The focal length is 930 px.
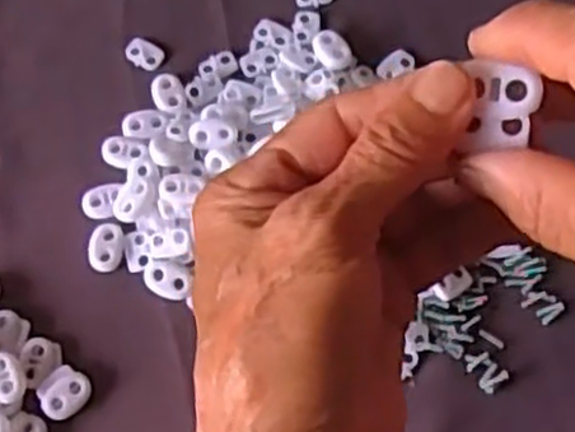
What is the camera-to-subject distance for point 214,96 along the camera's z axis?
446 millimetres

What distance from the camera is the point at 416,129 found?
0.759 ft

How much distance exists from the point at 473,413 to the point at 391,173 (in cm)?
20.3

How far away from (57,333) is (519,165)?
0.797 feet

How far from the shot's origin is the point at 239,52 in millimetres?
458

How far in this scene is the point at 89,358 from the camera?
0.402 m

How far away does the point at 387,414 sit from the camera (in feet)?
0.784

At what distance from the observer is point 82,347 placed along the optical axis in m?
0.404

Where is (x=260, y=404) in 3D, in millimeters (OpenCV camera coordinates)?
(-6, 44, 216)

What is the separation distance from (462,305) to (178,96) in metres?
0.163

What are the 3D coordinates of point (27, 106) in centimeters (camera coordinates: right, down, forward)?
(-12.6, -5.3, 44.5)

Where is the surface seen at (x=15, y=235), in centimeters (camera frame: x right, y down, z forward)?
(-12.5, 0.9, 42.0)

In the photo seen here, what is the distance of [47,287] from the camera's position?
412 millimetres

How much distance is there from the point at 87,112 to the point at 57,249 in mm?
70

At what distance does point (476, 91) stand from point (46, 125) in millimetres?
260

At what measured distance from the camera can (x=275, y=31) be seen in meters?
0.463

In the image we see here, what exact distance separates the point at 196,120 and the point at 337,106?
19.5 centimetres

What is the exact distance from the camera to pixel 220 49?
459 millimetres
